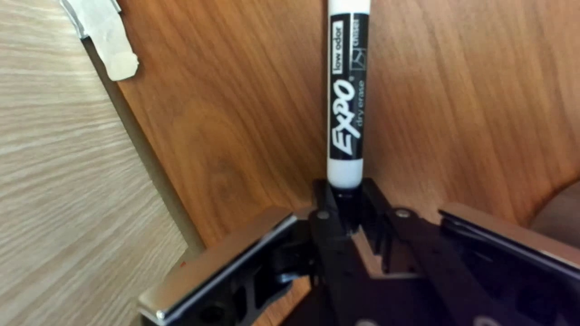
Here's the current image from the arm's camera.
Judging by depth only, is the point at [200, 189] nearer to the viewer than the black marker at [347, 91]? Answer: Nope.
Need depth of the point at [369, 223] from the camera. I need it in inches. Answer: 5.9 inches.
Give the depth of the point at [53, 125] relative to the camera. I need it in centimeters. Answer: 14.3 centimeters.
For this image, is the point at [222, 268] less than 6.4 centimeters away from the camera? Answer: Nope.
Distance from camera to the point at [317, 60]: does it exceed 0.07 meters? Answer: Yep.
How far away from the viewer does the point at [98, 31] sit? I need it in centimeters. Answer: 17.1 centimeters.
